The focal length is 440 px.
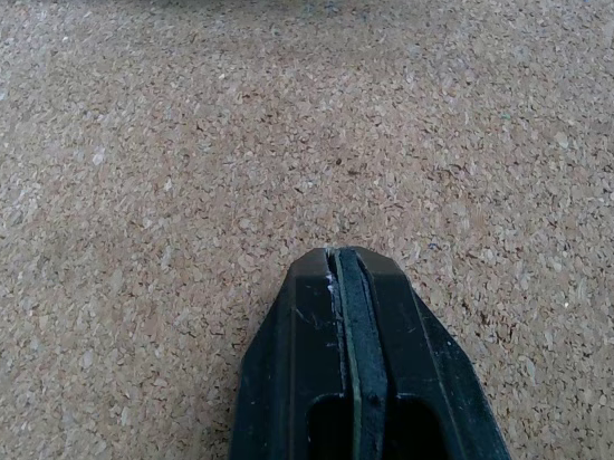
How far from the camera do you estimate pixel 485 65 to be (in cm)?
13.0

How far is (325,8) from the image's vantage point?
0.14 m

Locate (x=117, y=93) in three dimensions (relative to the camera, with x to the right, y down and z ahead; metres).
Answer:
(-0.060, -0.043, 0.136)

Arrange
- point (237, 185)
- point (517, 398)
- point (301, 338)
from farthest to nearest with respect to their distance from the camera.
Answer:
1. point (237, 185)
2. point (517, 398)
3. point (301, 338)

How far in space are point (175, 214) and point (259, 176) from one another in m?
0.03

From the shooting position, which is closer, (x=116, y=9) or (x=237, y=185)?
(x=237, y=185)

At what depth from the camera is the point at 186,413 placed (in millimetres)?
96

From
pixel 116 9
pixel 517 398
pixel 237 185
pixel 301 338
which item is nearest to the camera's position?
pixel 301 338

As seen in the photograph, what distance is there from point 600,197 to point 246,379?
0.10 m

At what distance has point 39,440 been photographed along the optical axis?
9.6cm

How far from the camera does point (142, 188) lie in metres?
0.12

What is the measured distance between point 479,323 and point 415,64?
7.8 cm

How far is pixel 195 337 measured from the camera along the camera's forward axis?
103 millimetres

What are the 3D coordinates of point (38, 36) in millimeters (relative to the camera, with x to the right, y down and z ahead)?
(-95, -69, 150)

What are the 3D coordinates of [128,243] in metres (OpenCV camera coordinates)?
(-0.047, 0.004, 0.114)

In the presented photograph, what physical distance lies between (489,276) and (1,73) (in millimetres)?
165

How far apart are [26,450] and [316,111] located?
4.36 inches

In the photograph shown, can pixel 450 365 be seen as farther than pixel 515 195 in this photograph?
No

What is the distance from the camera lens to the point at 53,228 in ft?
0.39

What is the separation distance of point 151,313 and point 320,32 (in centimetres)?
10.0

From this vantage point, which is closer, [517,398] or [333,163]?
[517,398]

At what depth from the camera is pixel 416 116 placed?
0.408ft

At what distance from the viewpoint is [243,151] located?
0.12 meters
